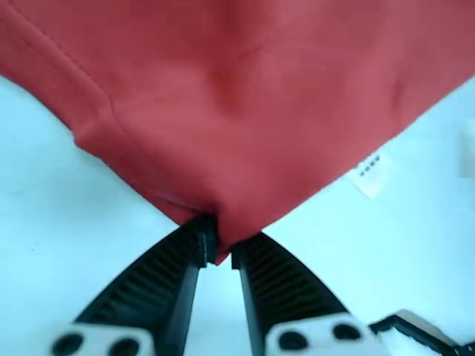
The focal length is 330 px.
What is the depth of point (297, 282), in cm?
9.5
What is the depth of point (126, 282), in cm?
9.3
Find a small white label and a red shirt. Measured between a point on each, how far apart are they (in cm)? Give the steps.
Small white label: pixel (369, 173), depth ≈ 14.6 cm
Red shirt: pixel (253, 96), depth ≈ 12.3 cm
Gap in the image plane ≈ 5.9 cm
Depth gap = 14.6 - 12.3 = 2.3 cm
Straight-line distance = √(gap in the image plane² + depth gap²) = √(5.9² + 2.3²) = 6.3 cm
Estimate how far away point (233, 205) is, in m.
0.128
